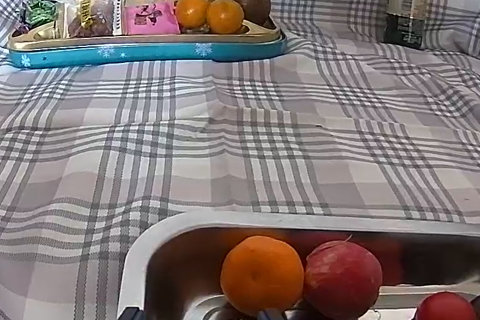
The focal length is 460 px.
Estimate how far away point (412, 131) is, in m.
0.36
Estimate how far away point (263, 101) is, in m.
0.39
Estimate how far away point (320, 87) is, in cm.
41.8
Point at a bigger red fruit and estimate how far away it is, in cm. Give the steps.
Location: (342, 280)
Edges: (326, 317), (355, 243)
Size in the image = √((355 − 326)² + (317 − 243)²) = 79 px
True size ≈ 4.0 cm
Depth = focal length × true size ÷ size in the image = 460 × 4.0 ÷ 79 = 23.3 cm
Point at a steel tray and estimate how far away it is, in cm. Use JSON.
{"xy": [328, 221], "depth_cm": 24.7}
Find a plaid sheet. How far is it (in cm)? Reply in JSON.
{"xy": [77, 155], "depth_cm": 30.5}
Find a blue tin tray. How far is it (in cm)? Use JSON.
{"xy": [138, 50], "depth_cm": 43.6}
